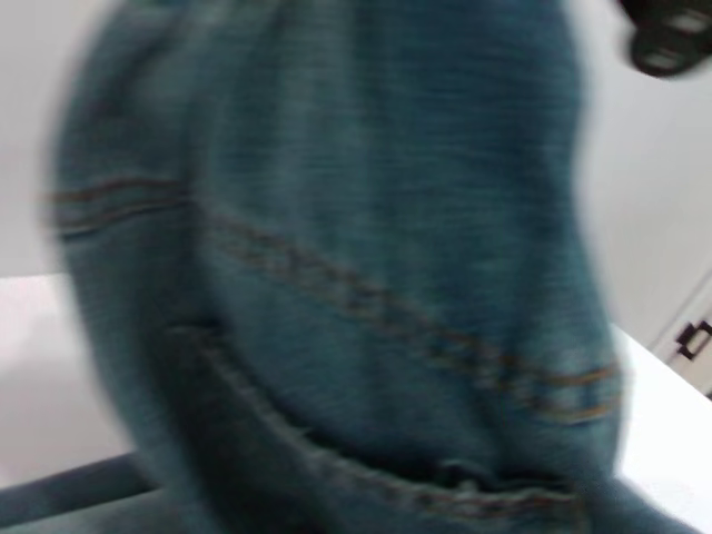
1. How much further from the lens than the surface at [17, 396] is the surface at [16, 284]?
0.055 metres more distance.
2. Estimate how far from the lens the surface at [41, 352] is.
Its depth is about 0.305 metres.
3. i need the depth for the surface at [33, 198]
I'd say 0.319 metres.
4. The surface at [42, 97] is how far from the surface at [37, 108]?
I get 0.006 metres.
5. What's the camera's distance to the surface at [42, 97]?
Somewhere near 0.289 metres.
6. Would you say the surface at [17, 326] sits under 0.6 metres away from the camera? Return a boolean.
True
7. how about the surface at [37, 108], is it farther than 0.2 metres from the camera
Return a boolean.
True
